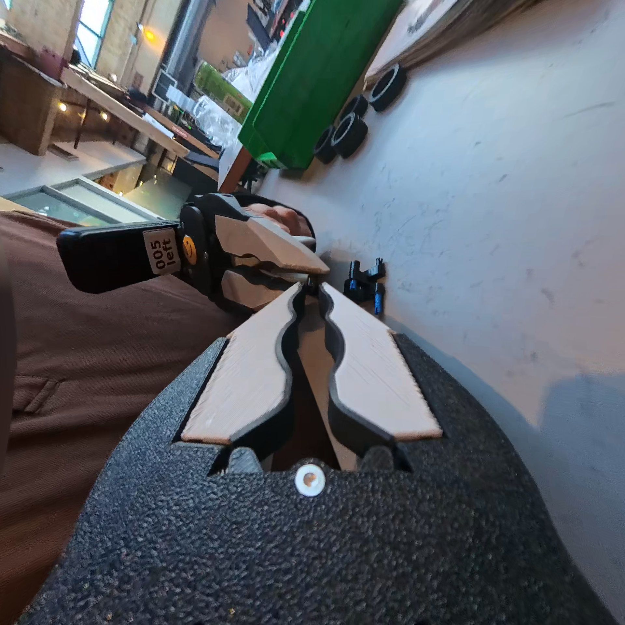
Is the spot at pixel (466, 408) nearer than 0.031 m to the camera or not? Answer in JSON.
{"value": false}
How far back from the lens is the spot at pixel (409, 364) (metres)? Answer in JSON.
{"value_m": 0.084}
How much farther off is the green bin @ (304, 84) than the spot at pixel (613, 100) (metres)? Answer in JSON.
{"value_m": 0.251}
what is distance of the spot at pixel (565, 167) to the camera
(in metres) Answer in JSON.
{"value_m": 0.128}
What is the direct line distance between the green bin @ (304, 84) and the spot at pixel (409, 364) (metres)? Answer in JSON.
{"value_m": 0.450}
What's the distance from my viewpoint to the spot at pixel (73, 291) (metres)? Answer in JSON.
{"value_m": 0.245}
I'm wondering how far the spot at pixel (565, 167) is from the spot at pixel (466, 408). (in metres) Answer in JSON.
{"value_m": 0.139}
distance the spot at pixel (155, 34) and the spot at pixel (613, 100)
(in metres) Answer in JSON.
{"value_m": 7.601}
